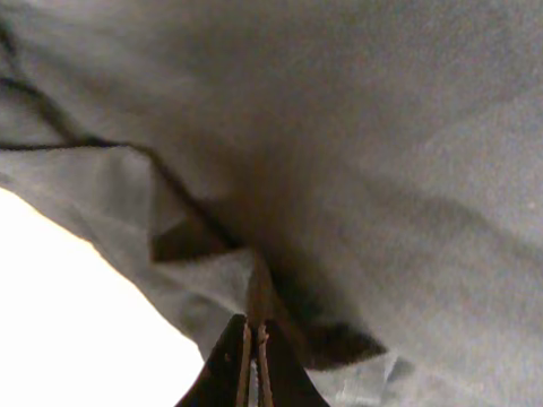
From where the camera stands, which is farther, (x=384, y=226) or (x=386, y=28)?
(x=384, y=226)

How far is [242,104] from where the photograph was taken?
13.0 cm

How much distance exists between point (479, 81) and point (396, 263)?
0.07 m

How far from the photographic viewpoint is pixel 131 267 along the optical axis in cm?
14.2

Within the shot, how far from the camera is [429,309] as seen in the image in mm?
148

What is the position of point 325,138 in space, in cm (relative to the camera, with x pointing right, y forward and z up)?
(1.9, 13.3, 2.3)

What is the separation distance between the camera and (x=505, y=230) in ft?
0.47

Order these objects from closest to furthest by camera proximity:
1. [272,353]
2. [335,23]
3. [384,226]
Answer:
[272,353] → [335,23] → [384,226]

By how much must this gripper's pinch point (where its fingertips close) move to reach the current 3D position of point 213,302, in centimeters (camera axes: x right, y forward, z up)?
(-1.7, 4.5, -0.4)

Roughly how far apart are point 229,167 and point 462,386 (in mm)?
134

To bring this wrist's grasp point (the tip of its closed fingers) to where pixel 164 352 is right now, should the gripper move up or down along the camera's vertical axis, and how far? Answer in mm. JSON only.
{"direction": "down", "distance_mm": 33}

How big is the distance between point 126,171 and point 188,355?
0.282ft

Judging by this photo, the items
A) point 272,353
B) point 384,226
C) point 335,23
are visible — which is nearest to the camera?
point 272,353

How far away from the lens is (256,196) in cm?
13.8

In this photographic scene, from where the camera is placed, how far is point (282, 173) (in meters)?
0.14

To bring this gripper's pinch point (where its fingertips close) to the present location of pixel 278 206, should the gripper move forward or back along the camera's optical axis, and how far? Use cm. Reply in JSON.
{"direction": "forward", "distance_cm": 4.3}

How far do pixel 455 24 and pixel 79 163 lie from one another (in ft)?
0.45

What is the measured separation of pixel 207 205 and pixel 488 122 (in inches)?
4.16

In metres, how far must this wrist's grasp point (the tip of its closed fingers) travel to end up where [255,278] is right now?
0.04

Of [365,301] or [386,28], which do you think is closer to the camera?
[386,28]

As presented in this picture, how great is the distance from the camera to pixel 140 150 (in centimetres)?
13.6

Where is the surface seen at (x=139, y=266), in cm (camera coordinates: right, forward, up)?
(-5.1, 14.0, -2.4)

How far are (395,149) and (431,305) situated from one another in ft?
0.21

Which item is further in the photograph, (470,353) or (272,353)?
(470,353)

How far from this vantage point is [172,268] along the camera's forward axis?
13.6cm

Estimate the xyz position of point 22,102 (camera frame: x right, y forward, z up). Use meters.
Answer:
(-0.090, 0.128, 0.037)

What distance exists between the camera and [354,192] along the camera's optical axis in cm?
13.8
